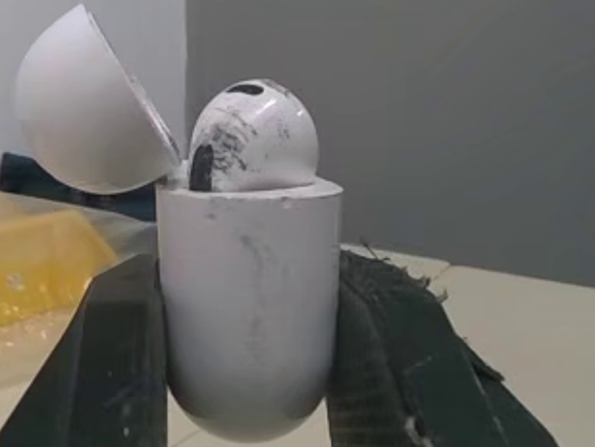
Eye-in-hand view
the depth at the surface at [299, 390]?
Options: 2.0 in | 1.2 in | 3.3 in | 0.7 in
3.3 in
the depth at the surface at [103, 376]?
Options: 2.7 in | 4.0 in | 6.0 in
2.7 in
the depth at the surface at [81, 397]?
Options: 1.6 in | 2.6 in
2.6 in
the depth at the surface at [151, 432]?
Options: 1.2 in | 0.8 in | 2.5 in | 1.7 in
2.5 in
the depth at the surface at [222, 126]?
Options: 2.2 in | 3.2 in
3.2 in
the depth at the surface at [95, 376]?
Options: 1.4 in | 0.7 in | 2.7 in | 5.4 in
2.7 in
